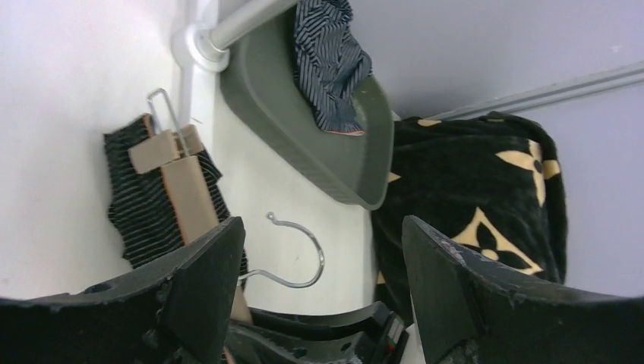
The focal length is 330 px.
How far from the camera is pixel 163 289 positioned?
0.08m

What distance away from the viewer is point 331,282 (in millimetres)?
522

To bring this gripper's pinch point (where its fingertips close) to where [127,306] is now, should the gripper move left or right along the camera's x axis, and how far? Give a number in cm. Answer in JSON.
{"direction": "left", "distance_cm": 3.6}

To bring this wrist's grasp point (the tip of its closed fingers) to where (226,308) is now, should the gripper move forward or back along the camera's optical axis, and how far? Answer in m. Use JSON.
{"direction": "back", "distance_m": 0.027}

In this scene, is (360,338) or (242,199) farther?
(242,199)

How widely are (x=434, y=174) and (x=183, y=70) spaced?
1.422 ft

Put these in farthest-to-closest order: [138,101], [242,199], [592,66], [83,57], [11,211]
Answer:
[592,66] → [242,199] → [138,101] → [83,57] → [11,211]

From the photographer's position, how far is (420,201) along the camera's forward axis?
578mm

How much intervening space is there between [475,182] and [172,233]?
0.49m

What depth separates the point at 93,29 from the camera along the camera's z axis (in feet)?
0.96

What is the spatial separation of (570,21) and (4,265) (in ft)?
2.54

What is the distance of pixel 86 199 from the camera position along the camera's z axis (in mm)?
270

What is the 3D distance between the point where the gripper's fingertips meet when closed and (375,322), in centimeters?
9.4

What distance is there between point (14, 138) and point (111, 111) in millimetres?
73

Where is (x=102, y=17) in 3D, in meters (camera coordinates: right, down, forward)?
(-0.208, -0.154, 0.300)

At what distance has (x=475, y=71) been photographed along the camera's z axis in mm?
672

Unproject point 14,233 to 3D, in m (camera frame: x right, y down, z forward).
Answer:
(-0.224, 0.036, 0.232)

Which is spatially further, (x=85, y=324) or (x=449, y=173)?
(x=449, y=173)

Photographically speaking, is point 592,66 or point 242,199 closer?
point 242,199

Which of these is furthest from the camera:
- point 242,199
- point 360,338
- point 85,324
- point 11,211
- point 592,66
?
point 592,66

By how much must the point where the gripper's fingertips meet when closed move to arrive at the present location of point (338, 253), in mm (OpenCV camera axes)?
(20, 100, 399)

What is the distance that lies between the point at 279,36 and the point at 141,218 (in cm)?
35.4

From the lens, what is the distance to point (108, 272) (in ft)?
0.90

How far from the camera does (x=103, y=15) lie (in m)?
0.30

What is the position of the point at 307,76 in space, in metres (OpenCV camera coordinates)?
(-0.029, -0.162, 0.497)

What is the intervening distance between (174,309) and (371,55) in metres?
0.64

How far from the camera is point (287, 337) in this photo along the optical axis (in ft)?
0.69
